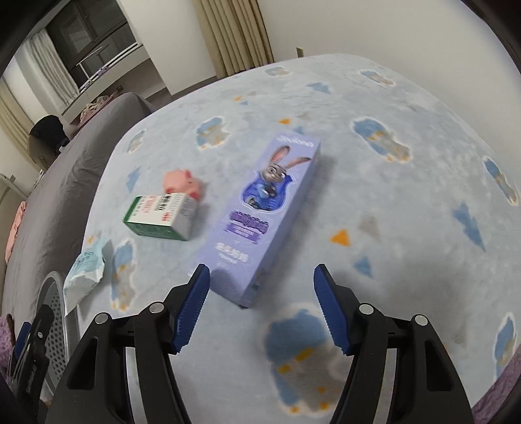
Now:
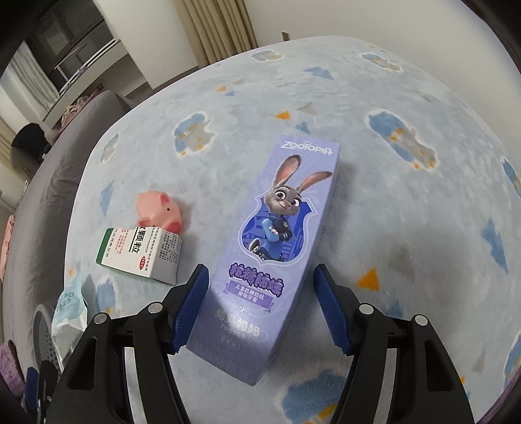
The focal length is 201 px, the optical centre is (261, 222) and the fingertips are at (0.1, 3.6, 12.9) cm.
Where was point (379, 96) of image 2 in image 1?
[368, 107]
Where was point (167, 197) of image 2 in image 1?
[190, 174]
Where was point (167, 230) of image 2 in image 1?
[188, 195]
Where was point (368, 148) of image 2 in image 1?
[349, 145]
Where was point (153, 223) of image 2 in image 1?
[178, 190]
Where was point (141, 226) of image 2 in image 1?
[167, 193]
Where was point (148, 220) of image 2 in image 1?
[173, 188]
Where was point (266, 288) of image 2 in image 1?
[256, 228]
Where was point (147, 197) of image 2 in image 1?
[173, 173]
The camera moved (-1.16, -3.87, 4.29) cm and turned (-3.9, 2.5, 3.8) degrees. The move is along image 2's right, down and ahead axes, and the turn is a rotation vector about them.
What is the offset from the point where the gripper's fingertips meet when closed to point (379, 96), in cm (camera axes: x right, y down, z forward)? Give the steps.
In image 1: (368, 107)
Lens distortion: too large to triangulate
Depth by eye ≈ 17.7 cm
Right of the camera ≈ 14.4 cm
Down from the camera ≈ -15.3 cm
From the fingertips = (right, down, depth) - fingertips = (14.4, -15.3, 17.7) - (0.1, 3.6, 12.9) = (14.3, -18.9, 4.8) cm
Between the fingers? no
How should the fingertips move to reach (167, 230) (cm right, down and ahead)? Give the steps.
In image 1: (188, 195)
Lens distortion: small
Without the rotation = (188, 195) rotated by (3.9, -2.5, -3.8) degrees = (175, 186)
Disparity in y = 186 - 230 = -44 px
Pixels from centre = 186 - 222 = -36 px
Depth = (focal length · move down - pixels from centre · move ahead) / disparity = (201 · (-3.87) - (-36) · 4.29) / (-44) = (-777.87 - (-154.44)) / (-44) = -623.43 / (-44) = 14.2 cm
Right of the camera ≈ -7.2 cm
Down from the camera ≈ 0.6 cm
From the fingertips = (right, down, depth) - fingertips = (-7.2, 0.6, 14.2) - (0.1, 3.6, 12.9) = (-7.3, -3.0, 1.3) cm
Between the fingers? no
